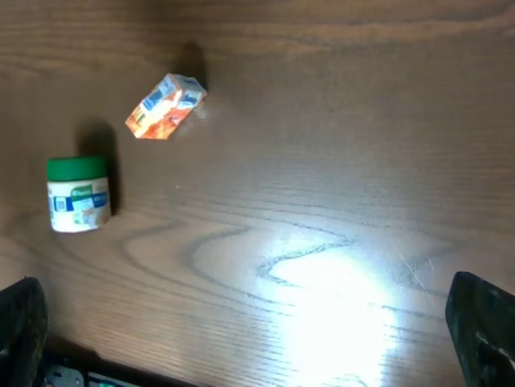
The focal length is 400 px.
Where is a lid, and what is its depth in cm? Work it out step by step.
Pixel: (65, 168)
Edges: (46, 170), (105, 167)
Span in pixels = sqrt((105 - 46)^2 + (170 - 167)^2) = 59 px
Real span ≈ 6.4 cm
Distance = focal length * real span / span in pixels = 400 * 6.4 / 59 = 43.4 cm
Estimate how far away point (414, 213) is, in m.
0.361
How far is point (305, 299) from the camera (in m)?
0.411
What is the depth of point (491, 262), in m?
0.341
